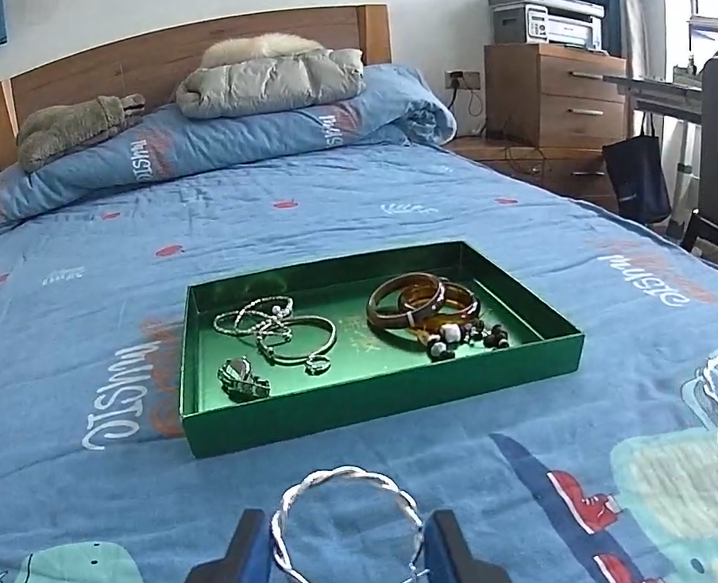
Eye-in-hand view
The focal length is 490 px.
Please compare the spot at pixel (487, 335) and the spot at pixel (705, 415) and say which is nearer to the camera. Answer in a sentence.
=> That's the spot at pixel (705, 415).
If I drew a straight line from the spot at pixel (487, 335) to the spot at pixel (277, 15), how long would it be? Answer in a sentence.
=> I'd say 1.693 m.
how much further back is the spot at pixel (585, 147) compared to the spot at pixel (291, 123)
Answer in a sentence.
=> The spot at pixel (585, 147) sits 0.477 m further back.
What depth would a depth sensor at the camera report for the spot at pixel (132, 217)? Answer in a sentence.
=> Its depth is about 0.952 m.
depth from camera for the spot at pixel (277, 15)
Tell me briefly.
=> About 1.623 m from the camera.
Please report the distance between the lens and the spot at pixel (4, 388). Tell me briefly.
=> Around 0.395 m.
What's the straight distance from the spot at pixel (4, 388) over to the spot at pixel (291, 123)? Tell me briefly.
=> About 1.123 m apart.
